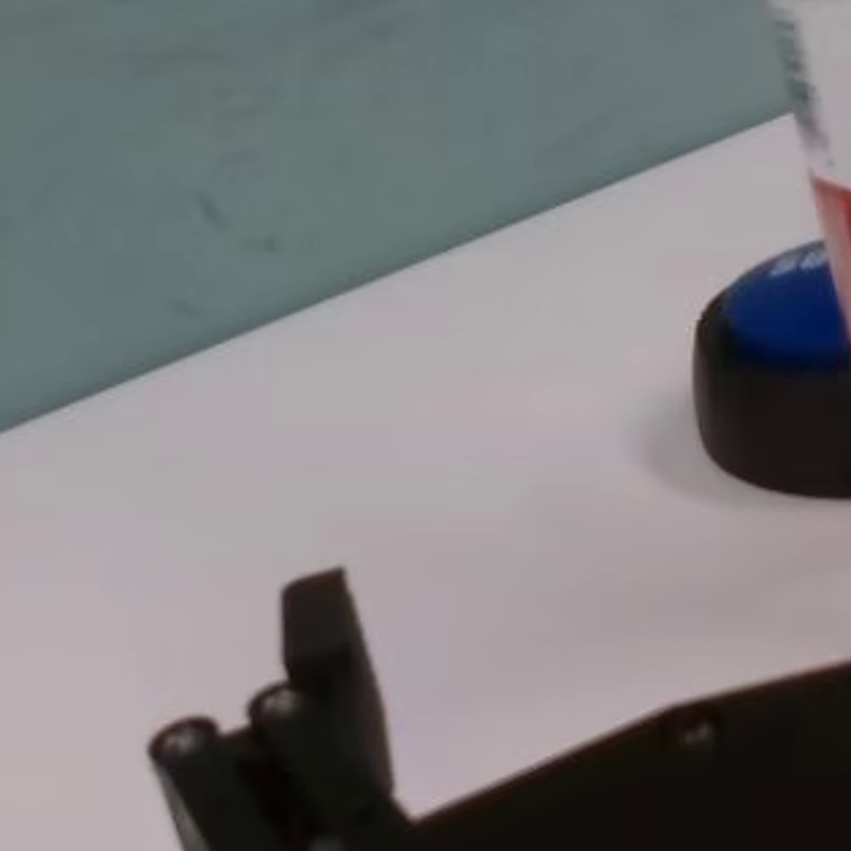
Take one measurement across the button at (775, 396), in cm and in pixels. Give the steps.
True span ≈ 5.6 cm
Edge pixels: (748, 273), (798, 495)
Apparent span = √((798 − 748)² + (495 − 273)²) = 228 px
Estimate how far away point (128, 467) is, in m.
0.496
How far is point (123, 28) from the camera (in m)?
0.550
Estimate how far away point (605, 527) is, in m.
0.378
